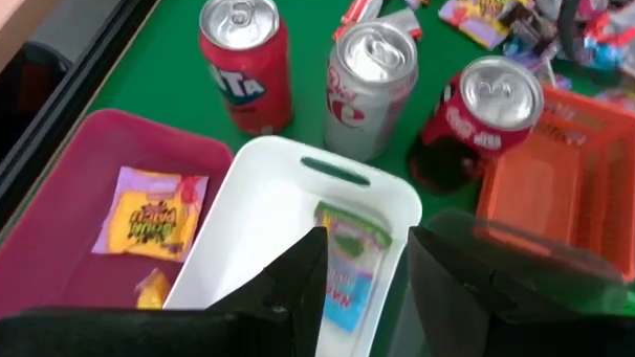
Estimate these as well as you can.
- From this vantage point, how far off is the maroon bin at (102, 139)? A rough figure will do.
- roughly 28 centimeters
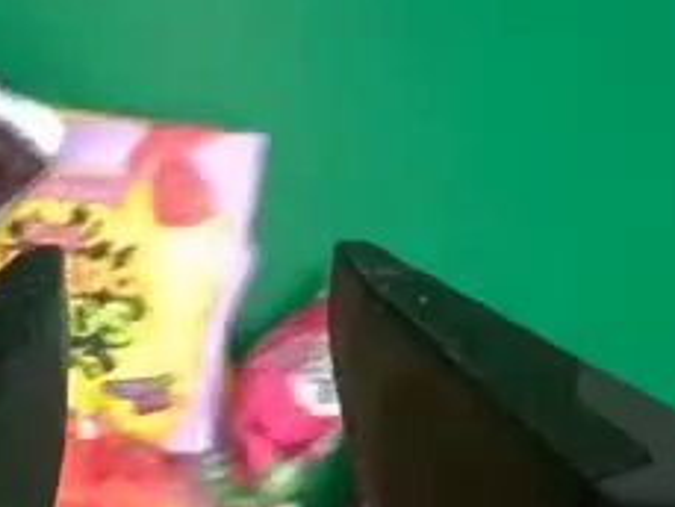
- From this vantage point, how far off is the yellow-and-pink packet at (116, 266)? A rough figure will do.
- roughly 22 centimeters
